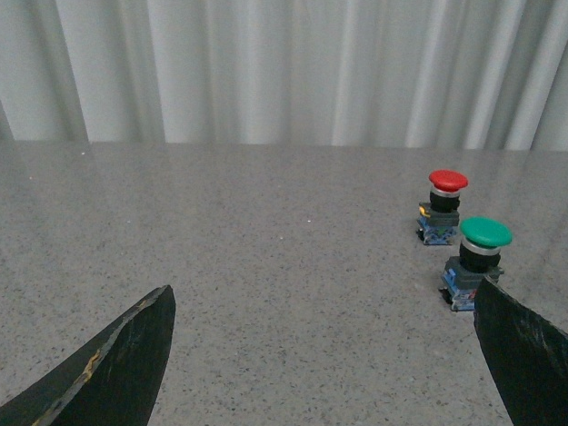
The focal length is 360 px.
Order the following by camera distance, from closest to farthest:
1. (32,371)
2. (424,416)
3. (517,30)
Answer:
(424,416) < (32,371) < (517,30)

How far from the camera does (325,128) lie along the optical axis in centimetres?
68.5

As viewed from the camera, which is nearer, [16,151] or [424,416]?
[424,416]

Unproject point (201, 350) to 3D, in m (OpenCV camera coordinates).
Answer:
(-0.062, 0.103, 0.269)

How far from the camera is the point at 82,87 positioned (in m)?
0.654

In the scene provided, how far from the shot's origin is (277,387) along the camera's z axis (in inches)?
9.51

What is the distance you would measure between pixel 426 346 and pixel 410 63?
20.89 inches

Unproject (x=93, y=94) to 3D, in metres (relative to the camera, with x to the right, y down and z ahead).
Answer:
(-0.350, -0.218, 0.664)

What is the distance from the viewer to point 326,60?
2.085ft

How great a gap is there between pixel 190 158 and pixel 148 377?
0.588 metres

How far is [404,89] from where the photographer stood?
65.8cm

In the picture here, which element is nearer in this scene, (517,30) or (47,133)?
(517,30)

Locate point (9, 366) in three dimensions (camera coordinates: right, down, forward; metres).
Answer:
(-0.195, 0.109, 0.255)

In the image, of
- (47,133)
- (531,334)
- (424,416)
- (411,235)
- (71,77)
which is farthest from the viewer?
(47,133)

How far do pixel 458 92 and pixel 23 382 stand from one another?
735 mm

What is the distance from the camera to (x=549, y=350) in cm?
7.3

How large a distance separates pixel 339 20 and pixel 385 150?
0.242m

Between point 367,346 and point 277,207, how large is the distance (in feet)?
0.785

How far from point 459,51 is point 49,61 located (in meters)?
0.740

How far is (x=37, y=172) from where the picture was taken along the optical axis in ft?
1.902

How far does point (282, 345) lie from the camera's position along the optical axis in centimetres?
27.4

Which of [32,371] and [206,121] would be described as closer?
[32,371]

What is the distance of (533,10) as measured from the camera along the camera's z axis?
1.944 feet
